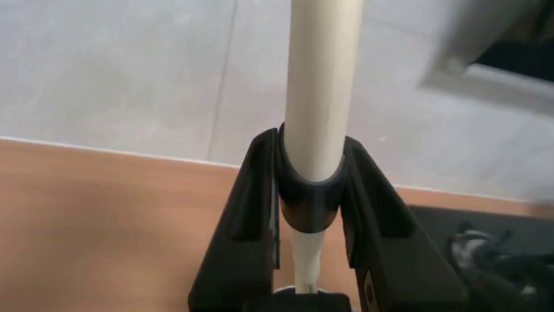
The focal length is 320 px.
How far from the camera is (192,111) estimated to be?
0.628m

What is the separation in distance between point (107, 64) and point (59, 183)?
23.5 cm

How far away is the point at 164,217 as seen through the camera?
0.593 metres

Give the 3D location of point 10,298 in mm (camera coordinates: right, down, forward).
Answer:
(-352, 189, 422)

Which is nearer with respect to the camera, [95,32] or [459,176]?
[95,32]

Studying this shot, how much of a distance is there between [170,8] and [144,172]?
332 mm

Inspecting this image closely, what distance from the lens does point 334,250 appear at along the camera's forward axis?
622 mm

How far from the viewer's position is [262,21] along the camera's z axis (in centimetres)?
48.7

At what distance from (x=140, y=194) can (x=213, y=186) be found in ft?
0.480

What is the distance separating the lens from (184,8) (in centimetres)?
49.5

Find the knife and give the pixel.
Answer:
(321, 66)

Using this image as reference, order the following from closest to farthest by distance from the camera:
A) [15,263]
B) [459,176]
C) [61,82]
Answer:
[15,263] < [61,82] < [459,176]

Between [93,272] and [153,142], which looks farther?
[153,142]

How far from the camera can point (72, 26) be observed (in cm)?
51.2

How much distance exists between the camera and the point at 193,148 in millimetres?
705

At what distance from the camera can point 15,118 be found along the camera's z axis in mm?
640

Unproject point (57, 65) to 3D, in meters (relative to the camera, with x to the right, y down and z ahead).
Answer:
(-0.381, -0.158, 0.558)

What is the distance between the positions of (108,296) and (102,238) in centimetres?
10.4
